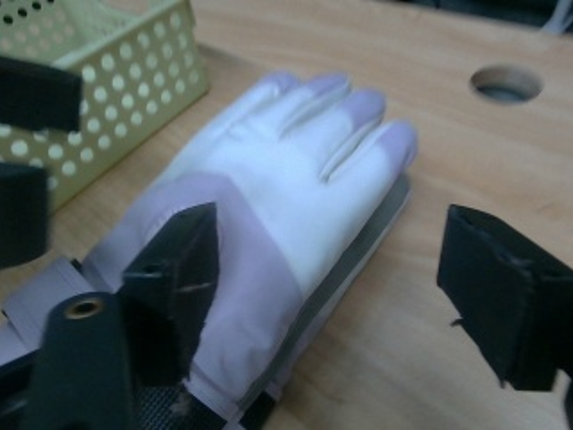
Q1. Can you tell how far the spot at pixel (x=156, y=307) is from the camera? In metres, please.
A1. 0.07 metres

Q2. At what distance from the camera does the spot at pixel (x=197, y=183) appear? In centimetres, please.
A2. 16 centimetres

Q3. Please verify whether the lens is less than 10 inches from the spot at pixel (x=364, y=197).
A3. Yes

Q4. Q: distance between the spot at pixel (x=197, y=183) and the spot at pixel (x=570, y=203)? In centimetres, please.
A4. 21 centimetres

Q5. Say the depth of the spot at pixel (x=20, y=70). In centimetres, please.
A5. 14 centimetres

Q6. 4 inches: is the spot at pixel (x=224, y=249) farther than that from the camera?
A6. Yes

